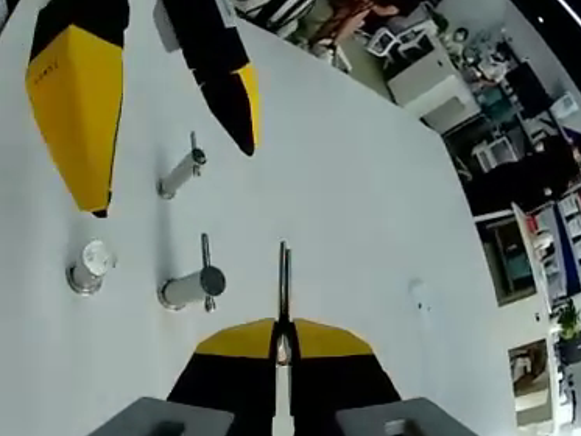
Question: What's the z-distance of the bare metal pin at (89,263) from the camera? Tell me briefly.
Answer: Somewhere near 148 mm.

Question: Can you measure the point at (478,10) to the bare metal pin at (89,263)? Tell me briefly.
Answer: Close to 6367 mm.

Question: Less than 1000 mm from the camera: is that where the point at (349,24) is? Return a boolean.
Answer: false

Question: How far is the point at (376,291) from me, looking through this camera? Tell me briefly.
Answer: I'd say 429 mm.

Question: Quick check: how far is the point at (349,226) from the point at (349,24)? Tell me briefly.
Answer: I'd say 1907 mm.

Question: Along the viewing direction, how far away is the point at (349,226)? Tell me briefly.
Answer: 440 mm or so.

